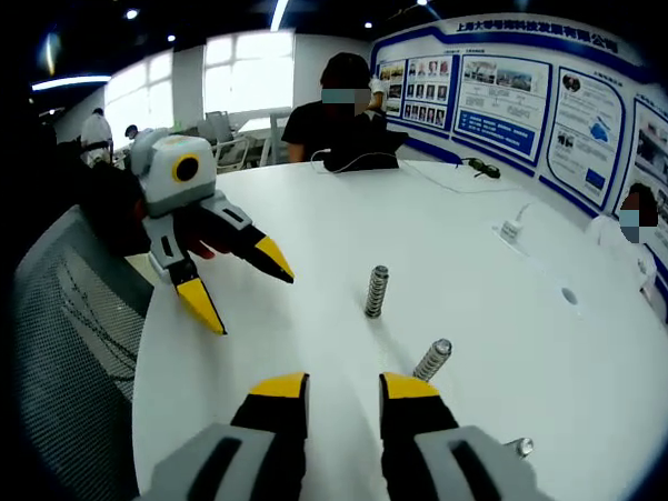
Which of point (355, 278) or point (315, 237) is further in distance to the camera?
point (315, 237)

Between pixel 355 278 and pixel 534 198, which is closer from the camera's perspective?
pixel 355 278

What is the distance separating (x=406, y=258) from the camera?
11.86 inches

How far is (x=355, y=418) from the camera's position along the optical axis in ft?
0.458

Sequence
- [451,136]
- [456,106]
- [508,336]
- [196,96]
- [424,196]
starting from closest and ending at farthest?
[508,336] → [424,196] → [456,106] → [451,136] → [196,96]

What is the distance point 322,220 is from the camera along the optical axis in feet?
1.238

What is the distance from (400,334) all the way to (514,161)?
2328mm

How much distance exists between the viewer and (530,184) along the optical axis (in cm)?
148.6

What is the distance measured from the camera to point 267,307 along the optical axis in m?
0.227

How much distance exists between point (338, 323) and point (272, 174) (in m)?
0.482

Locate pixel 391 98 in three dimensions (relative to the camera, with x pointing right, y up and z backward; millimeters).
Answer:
(927, 2577, -3251)

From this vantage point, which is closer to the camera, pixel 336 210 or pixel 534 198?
pixel 336 210

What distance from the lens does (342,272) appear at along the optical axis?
0.274 meters

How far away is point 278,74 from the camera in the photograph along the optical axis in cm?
328.5

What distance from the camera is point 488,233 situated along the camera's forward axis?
372 mm

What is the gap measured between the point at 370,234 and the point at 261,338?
21.7cm

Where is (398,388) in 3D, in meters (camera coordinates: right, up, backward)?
(0.027, -0.058, -0.084)

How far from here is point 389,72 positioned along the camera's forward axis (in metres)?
3.078

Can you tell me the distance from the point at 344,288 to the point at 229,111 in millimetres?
4506

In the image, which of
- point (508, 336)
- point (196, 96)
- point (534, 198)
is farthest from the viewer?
point (196, 96)

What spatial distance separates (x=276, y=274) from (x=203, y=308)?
0.223ft

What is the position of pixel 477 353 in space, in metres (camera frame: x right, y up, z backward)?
(0.138, -0.098, -0.179)

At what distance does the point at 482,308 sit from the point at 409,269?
0.343 ft
